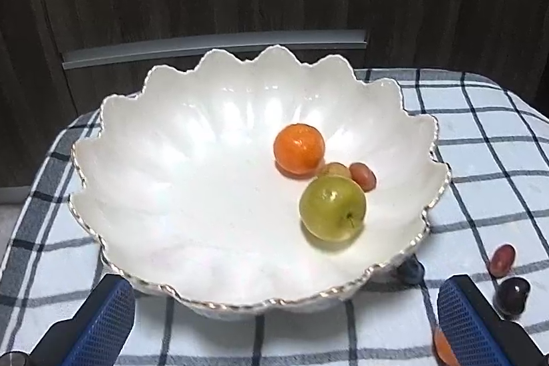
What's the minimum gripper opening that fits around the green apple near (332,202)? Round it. 5 centimetres
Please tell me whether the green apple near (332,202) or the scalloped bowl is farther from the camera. That's the scalloped bowl.
